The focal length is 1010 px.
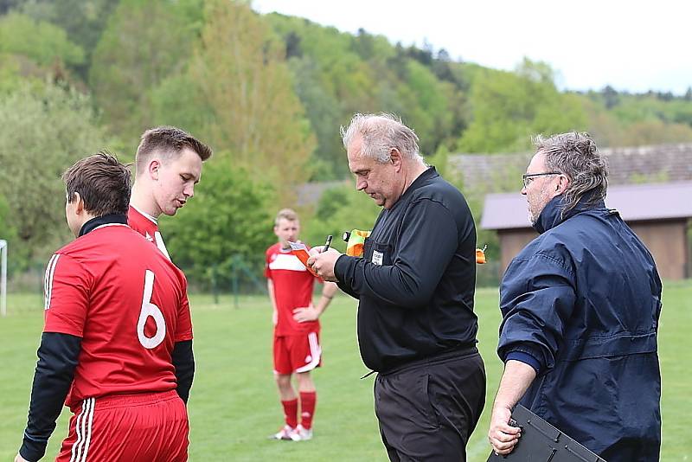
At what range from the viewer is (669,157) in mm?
63594

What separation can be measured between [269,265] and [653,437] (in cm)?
704

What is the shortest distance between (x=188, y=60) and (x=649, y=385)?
72385mm

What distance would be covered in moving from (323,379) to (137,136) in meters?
62.0

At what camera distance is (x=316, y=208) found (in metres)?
68.3

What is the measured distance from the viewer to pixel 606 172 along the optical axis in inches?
178

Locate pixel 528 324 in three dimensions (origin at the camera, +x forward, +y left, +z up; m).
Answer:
(4.03, -0.73, -0.37)

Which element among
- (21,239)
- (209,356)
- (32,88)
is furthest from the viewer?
(32,88)

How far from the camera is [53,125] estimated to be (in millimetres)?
41719

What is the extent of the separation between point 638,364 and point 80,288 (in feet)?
7.61

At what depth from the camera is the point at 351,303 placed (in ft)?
117

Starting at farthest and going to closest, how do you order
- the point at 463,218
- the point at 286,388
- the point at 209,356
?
the point at 209,356
the point at 286,388
the point at 463,218

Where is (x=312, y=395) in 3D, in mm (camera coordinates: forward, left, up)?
(10273, 339, -1676)

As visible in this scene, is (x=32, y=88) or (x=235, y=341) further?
(x=32, y=88)

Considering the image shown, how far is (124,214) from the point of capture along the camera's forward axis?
4387 mm

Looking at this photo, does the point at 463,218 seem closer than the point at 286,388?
Yes

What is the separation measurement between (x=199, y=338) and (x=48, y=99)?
2558 centimetres

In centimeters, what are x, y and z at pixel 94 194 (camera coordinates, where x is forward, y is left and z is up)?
(427, 106, 16)

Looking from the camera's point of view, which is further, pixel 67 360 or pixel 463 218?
pixel 463 218

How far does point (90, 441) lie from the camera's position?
13.7ft

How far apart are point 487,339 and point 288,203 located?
41355 mm

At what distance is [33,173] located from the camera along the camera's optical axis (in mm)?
39781

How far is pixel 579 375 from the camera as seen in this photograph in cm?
412
